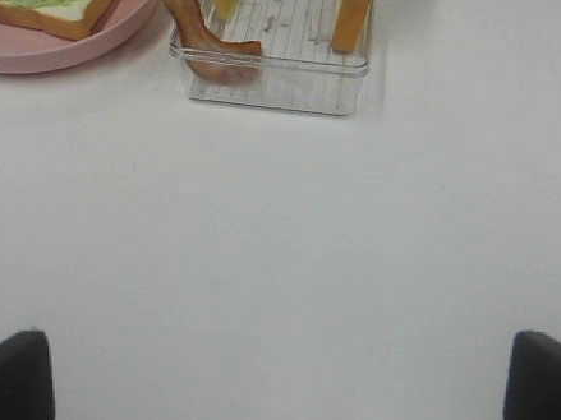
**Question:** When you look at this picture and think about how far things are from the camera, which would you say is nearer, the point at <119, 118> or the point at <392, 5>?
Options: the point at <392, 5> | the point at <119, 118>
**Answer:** the point at <119, 118>

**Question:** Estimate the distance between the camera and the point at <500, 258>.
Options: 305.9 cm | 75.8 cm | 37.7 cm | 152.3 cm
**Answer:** 37.7 cm

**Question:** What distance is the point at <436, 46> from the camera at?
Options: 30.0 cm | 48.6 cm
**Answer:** 48.6 cm

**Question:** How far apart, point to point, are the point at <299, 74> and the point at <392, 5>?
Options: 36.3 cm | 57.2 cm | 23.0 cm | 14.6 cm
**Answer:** 14.6 cm

